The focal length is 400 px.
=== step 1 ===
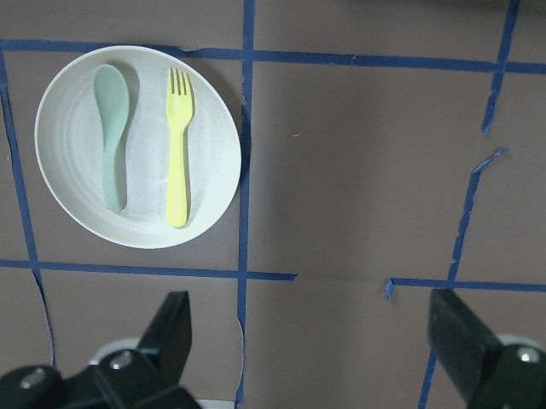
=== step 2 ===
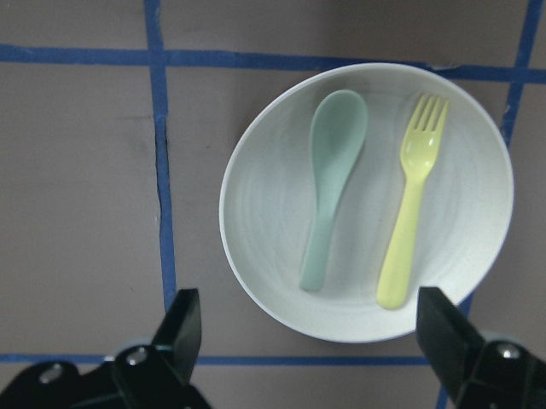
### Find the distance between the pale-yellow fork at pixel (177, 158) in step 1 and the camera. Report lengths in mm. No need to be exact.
402mm

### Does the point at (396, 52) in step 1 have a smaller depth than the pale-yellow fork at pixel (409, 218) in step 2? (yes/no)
no

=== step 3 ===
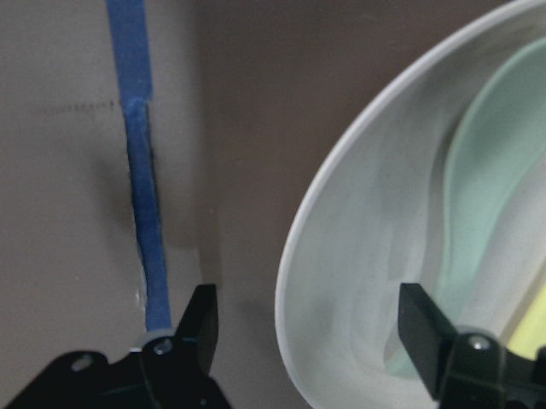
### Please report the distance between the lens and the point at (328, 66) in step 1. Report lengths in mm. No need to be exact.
378mm

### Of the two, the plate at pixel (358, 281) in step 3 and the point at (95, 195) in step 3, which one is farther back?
the plate at pixel (358, 281) in step 3

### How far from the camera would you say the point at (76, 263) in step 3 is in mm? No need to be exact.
144mm

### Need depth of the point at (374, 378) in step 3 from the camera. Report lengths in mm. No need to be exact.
187mm

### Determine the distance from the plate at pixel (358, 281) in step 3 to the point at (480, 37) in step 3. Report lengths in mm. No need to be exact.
101mm

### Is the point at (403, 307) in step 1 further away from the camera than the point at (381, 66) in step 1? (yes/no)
yes

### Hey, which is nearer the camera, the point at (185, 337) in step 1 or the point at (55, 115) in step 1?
the point at (185, 337) in step 1

